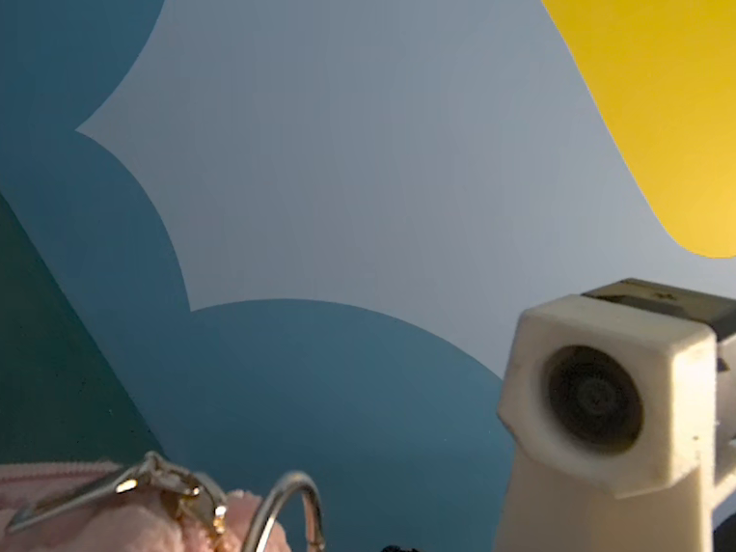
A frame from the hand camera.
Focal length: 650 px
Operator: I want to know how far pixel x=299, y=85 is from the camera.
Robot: Seen from the camera, pixel x=299, y=85 lies at a depth of 59.2 centimeters.
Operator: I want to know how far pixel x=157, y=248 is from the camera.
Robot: Seen from the camera, pixel x=157, y=248 lies at a depth of 62.4 centimeters.
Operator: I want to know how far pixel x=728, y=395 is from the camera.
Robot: Seen from the camera, pixel x=728, y=395 lies at a depth of 15.3 centimeters.
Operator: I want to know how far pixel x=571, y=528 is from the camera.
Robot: Seen from the camera, pixel x=571, y=528 lies at a depth of 15.8 centimeters.
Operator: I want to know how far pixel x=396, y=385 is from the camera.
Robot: Seen from the camera, pixel x=396, y=385 lies at a depth of 64.8 centimeters.
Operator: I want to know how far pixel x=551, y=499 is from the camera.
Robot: Seen from the camera, pixel x=551, y=499 lies at a depth of 16.0 centimeters.
